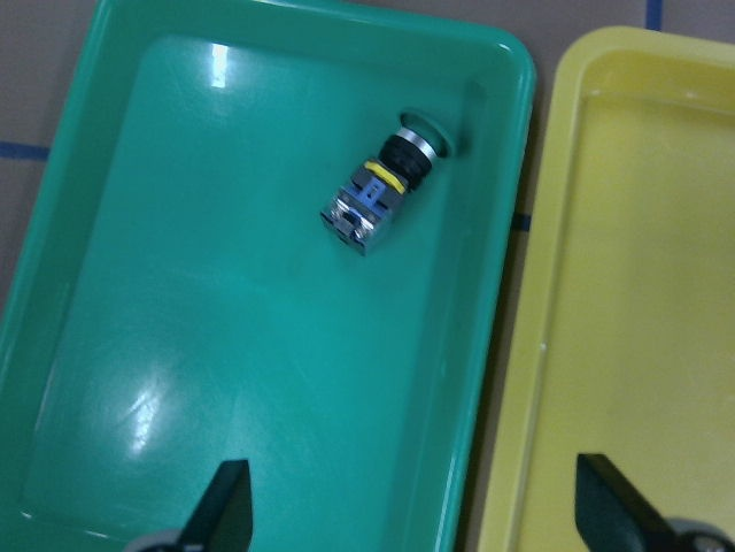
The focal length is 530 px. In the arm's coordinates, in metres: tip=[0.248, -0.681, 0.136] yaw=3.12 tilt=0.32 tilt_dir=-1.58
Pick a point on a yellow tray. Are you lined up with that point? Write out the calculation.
Yellow tray: at (621, 370)
Where the gripper would land: (395, 433)
Offset right in the picture ~ 0.124 m
Offset up in the picture ~ 0.030 m
Picture right, in the arm's axes = (cos(yaw), sin(yaw)) = (cos(3.12), sin(3.12)) = (-1.000, 0.022)
Picture up, in the arm's axes = (-sin(yaw), cos(yaw)) = (-0.022, -1.000)
Move = offset right * picture right + offset up * picture up = 0.124 * (-1.000, 0.022) + 0.030 * (-0.022, -1.000) = (-0.125, -0.027) m
Target = tip + move = (0.248, -0.681) + (-0.125, -0.027) = (0.123, -0.708) m
Length of the move = sqrt((-0.125)**2 + (-0.027)**2) = 0.128 m
Lined up (within 0.02 m)? 0.128 >= 0.02, so no
